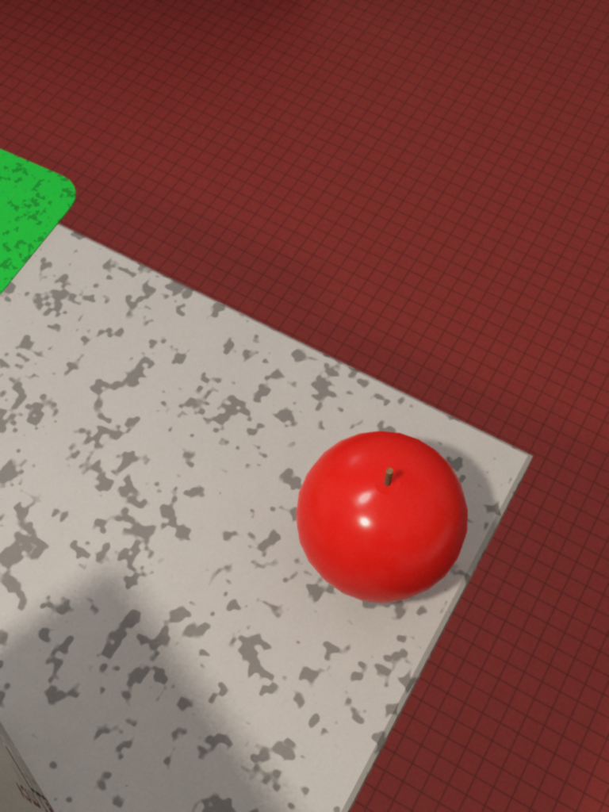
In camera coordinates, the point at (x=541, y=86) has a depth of 6.1 ft.
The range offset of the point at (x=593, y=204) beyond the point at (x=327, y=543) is 4.4 ft.
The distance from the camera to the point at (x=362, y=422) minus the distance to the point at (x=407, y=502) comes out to 0.3 ft.
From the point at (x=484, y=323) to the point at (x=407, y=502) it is 4.2 ft.
